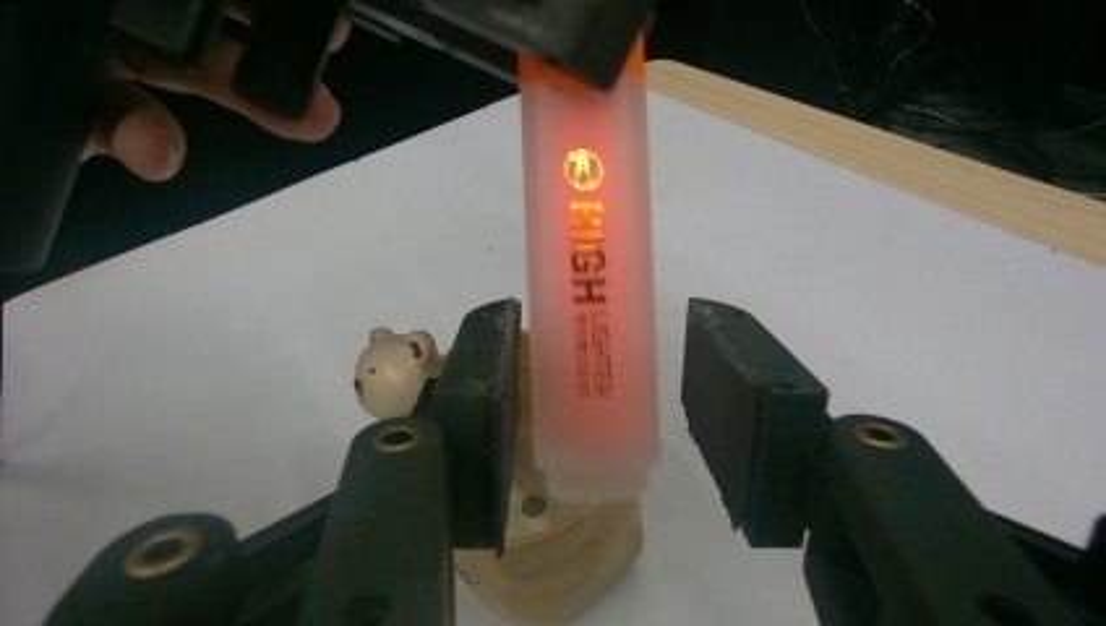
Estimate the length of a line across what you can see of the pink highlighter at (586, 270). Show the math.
Real size ~ 2.3 cm
Edge pixels: (527, 272), (649, 268)
Size in the image = sqrt((649 - 527)**2 + (272 - 268)**2) = 122 px
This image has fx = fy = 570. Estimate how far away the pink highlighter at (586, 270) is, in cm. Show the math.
Depth = focal length * real size / size in the image = 570 * 2.3 / 122 = 10.7 cm
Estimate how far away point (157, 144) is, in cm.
13.3
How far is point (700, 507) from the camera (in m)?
0.221
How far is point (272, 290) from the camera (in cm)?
35.4
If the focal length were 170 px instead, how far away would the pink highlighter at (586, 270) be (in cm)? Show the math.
Depth = focal length * real size / size in the image = 170 * 2.3 / 122 = 3.2 cm
